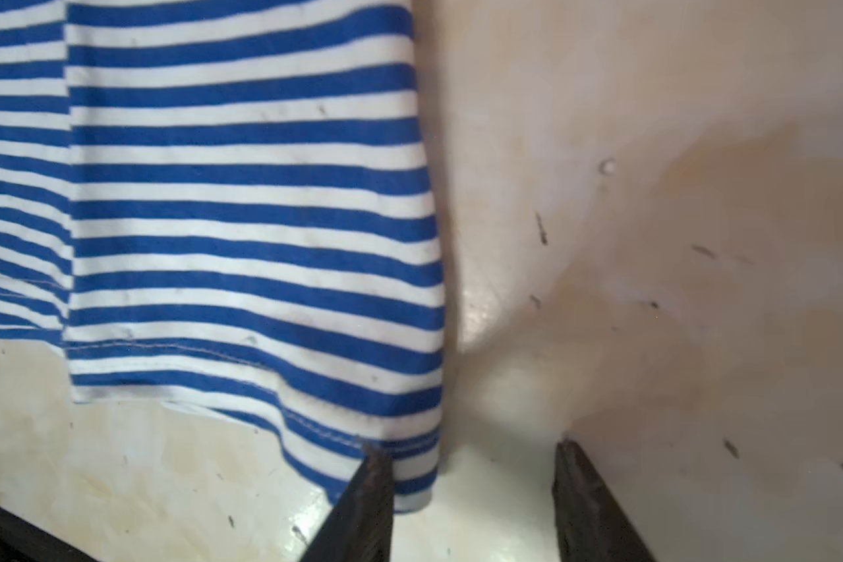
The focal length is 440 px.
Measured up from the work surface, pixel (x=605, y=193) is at 0.0 centimeters.
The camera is 8.6 centimeters above the work surface.
